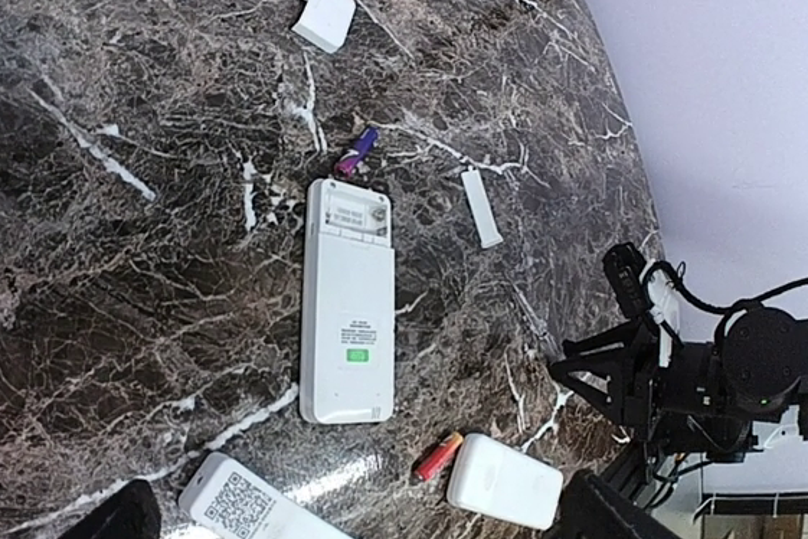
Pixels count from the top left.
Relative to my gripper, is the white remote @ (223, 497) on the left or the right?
left
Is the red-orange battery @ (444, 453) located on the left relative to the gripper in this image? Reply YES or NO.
NO
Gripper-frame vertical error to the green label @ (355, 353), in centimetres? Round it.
down by 7 cm
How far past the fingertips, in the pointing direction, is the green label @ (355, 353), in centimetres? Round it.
16 cm
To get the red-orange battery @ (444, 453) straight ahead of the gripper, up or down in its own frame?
down
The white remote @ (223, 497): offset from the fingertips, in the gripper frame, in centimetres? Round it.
left by 6 cm, down by 10 cm, forward by 7 cm
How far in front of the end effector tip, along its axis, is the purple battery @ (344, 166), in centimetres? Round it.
23 cm
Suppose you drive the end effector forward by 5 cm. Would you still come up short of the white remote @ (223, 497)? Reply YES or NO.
YES
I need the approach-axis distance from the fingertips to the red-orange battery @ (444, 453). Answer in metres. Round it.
0.16 m
